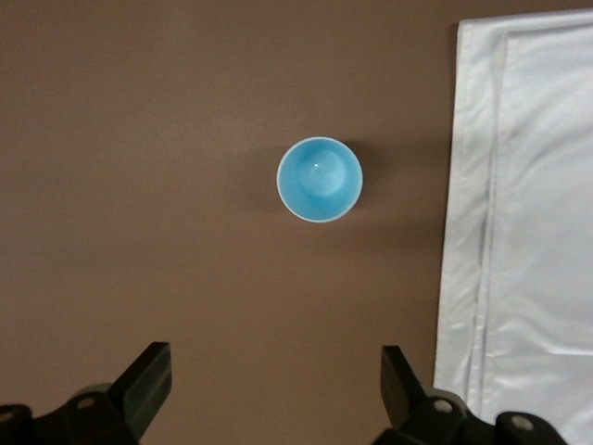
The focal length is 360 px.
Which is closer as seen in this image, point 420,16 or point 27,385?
point 420,16

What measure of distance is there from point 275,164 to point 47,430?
33.6 centimetres

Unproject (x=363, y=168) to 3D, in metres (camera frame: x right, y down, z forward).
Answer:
(0.071, -0.064, 0.398)

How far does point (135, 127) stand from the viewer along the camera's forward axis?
0.412m

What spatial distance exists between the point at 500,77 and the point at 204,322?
1.429 feet

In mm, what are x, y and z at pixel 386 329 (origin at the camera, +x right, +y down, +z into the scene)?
(106, 125, 436)

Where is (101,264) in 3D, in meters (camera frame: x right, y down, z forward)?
(-0.252, 0.049, 0.454)

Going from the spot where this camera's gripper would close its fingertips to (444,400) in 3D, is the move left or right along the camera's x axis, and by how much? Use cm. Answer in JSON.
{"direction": "right", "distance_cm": 5.4}

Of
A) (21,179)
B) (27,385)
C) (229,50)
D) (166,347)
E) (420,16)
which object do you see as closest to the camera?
(166,347)

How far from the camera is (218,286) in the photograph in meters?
0.445

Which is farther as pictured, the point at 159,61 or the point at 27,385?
the point at 27,385

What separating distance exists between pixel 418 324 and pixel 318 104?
0.282 metres

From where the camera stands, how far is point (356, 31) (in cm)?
36.8

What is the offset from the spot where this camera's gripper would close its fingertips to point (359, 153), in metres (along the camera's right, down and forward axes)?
(0.077, -0.143, 0.231)

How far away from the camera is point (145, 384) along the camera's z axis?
127 millimetres

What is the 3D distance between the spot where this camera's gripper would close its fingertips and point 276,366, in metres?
0.321

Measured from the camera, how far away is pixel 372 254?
41.8 centimetres

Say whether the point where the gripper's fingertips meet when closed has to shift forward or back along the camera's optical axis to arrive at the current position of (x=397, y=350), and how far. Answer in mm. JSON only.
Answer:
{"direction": "back", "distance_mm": 20}

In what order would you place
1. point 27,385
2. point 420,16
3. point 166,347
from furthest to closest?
point 27,385 → point 420,16 → point 166,347

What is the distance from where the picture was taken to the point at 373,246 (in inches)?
16.36

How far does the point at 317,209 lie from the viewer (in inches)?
14.44

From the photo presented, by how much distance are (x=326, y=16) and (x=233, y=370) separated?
43.3 cm

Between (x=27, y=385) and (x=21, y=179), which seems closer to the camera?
(x=21, y=179)

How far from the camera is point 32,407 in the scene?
51.4cm

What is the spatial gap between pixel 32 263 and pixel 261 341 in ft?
1.033

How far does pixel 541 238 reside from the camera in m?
0.394

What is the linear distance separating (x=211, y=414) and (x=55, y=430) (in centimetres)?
44.0
